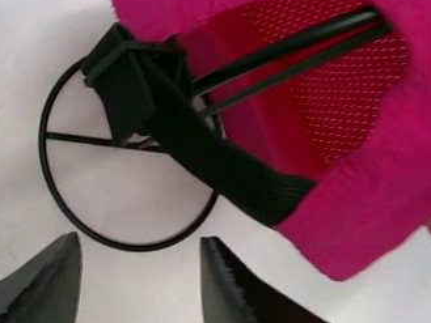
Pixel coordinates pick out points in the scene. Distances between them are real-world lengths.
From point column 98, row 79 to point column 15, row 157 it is 0.186 meters.
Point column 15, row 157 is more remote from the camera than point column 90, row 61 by 0.161 meters.
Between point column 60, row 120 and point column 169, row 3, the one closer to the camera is point column 169, row 3.
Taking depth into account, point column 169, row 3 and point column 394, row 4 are 0.064 meters apart.
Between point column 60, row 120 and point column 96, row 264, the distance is 0.097 meters.
